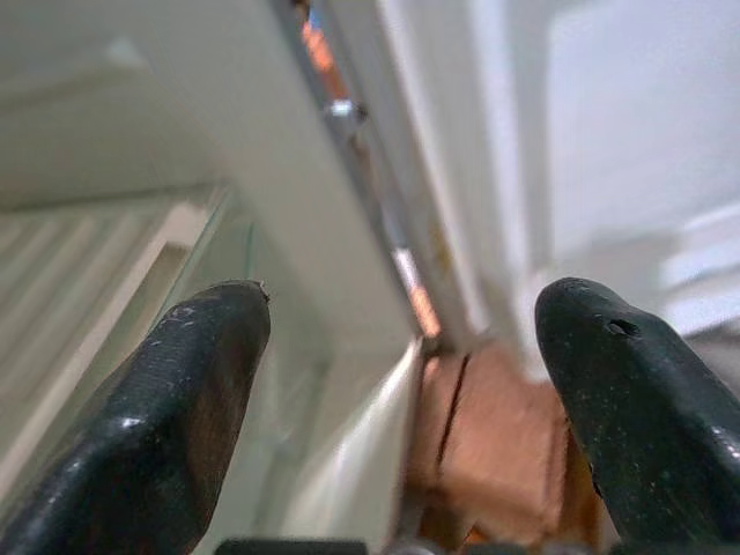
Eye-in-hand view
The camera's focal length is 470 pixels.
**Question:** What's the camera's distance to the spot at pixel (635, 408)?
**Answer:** 6.9 centimeters

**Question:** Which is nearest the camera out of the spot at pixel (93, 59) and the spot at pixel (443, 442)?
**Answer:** the spot at pixel (93, 59)

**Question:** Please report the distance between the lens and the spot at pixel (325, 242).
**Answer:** 37.3 centimeters

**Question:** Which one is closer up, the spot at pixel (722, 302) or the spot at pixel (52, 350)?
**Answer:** the spot at pixel (52, 350)

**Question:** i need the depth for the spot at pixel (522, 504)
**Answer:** 43.5 centimeters

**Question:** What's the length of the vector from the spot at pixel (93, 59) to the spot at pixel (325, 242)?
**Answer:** 18.9 centimeters

